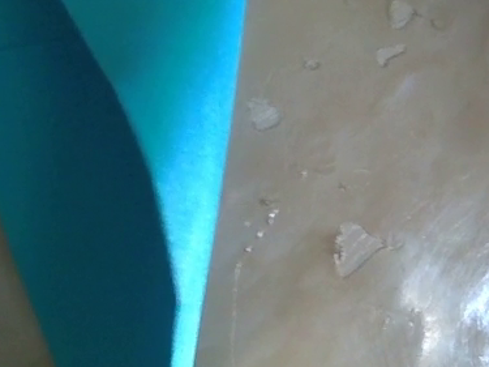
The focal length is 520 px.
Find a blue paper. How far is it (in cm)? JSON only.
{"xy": [64, 170], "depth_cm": 7.8}
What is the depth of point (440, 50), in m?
0.135
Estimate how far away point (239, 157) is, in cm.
10.2
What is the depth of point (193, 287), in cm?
9.0
